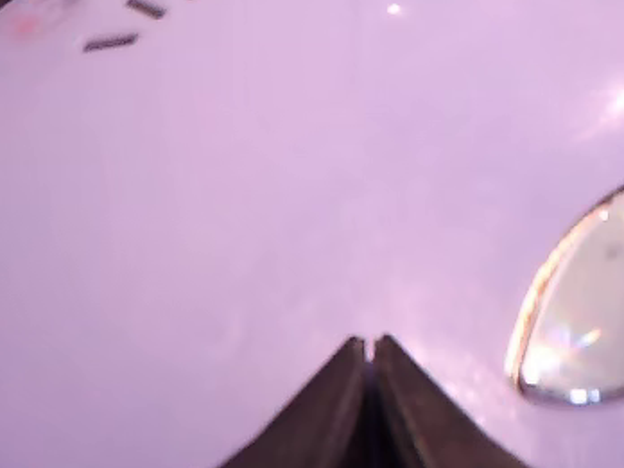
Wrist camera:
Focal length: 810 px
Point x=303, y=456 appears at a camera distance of 9.4 centimeters.
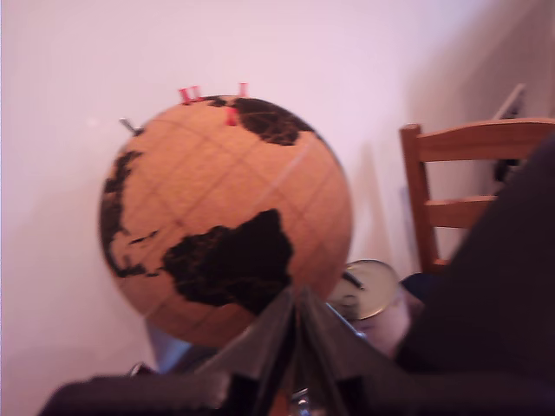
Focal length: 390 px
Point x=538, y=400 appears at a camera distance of 5.2 centimeters.
